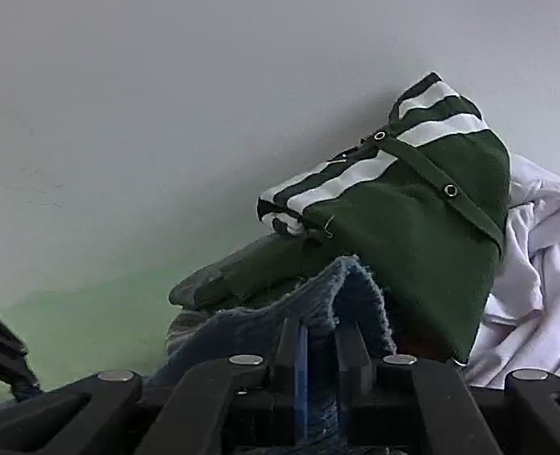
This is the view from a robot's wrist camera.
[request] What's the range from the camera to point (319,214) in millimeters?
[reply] 466
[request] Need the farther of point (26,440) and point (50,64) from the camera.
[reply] point (50,64)
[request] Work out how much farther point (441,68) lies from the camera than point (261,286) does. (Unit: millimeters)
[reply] 143
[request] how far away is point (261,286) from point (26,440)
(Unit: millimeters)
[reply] 395
